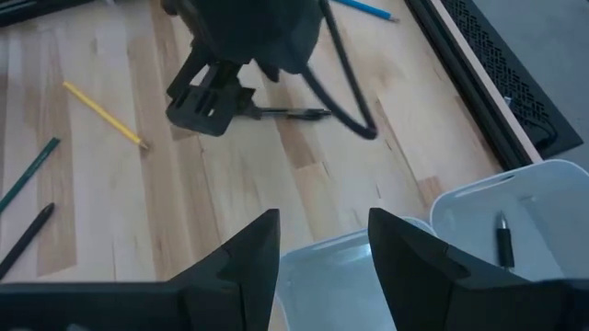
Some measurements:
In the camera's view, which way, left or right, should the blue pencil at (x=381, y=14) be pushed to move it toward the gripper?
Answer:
Left
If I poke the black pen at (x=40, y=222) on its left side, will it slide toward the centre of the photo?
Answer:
Yes
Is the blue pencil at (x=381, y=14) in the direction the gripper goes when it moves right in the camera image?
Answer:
Yes
